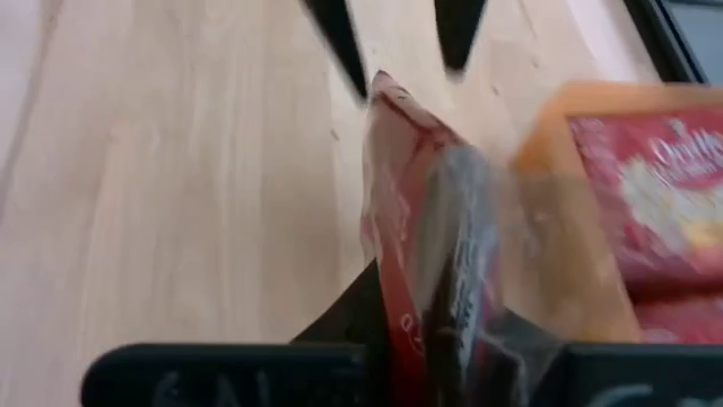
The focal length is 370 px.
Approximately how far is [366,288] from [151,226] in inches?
7.09

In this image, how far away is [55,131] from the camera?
22.2 cm

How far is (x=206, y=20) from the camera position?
0.271 metres

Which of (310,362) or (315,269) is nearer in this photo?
(310,362)

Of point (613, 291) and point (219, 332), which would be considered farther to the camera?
point (219, 332)

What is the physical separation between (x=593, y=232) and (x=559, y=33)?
23.1cm

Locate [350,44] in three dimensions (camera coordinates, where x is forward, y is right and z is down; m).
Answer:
(0.124, -0.004, -0.055)

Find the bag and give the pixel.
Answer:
(424, 215)

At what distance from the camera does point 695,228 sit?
204 mm

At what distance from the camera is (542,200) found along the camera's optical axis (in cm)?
22.9

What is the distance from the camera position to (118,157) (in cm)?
22.2

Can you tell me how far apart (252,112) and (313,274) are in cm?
11.9

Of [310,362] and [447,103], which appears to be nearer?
[310,362]

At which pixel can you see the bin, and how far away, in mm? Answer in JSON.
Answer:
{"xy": [633, 204], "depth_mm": 207}

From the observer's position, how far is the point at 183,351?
3.5cm

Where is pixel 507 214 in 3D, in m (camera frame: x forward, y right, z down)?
(0.253, 0.100, 0.006)

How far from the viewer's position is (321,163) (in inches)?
9.57

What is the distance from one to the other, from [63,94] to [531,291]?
32.6cm

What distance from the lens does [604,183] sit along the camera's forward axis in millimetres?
210
